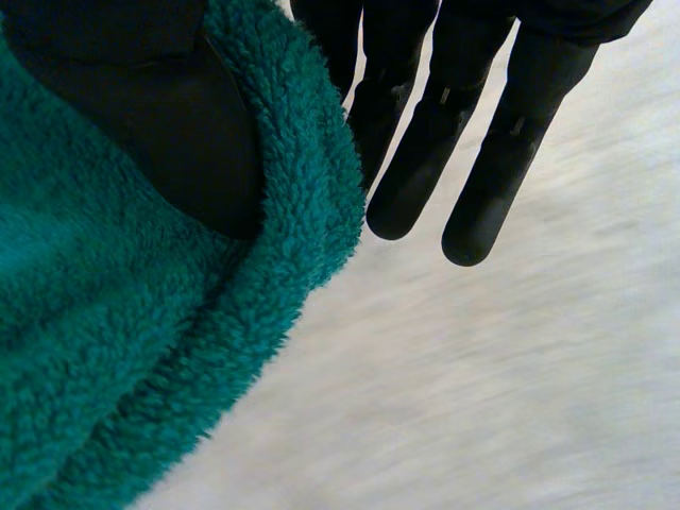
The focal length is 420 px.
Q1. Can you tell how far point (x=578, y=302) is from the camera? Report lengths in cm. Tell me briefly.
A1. Measured from the camera, point (x=578, y=302) is 44.8 cm away.

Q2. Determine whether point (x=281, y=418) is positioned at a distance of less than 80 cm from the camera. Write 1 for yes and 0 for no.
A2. 1

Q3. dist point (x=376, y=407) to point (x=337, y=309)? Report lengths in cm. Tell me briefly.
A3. Point (x=376, y=407) and point (x=337, y=309) sit about 10.9 cm from each other.

